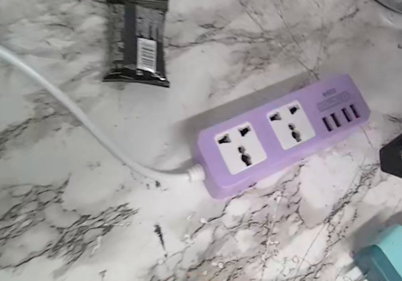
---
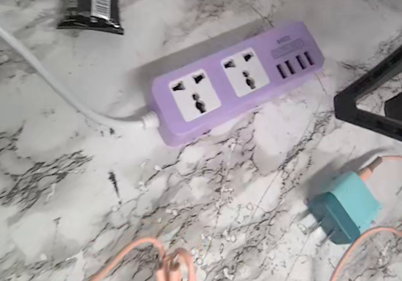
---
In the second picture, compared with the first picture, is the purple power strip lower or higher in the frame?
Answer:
Higher
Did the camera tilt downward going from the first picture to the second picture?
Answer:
Yes
